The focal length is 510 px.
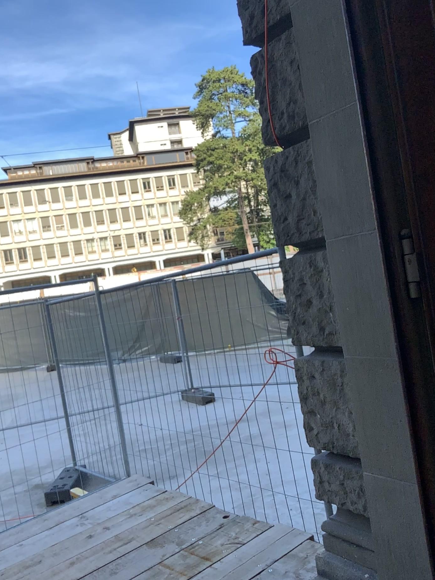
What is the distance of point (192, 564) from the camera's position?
282 cm

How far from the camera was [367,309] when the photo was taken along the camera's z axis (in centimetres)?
206

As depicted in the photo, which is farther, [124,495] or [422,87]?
[124,495]

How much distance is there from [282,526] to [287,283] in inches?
69.6

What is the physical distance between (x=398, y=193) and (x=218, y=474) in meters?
3.92

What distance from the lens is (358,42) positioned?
1.71m

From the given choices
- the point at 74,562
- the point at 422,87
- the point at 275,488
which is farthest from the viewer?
the point at 275,488

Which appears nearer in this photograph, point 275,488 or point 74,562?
point 74,562

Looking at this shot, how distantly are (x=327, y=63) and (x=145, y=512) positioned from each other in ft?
10.2

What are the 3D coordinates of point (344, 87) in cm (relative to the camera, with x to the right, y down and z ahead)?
(50, -80, 198)

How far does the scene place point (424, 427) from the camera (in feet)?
5.52

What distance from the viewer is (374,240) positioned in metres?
1.98

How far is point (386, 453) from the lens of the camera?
203 cm

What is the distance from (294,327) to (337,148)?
35.3 inches

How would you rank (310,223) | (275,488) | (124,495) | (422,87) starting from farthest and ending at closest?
(275,488)
(124,495)
(310,223)
(422,87)

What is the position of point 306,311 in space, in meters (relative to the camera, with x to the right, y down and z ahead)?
(0.43, 0.10, 2.46)

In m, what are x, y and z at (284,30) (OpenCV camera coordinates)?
(0.30, -1.15, 2.24)

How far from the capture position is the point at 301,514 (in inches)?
151

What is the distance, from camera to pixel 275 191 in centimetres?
253

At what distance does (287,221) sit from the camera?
8.12ft

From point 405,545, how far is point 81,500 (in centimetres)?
279

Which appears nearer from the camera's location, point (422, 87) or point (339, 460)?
point (422, 87)

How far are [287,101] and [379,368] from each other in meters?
1.24
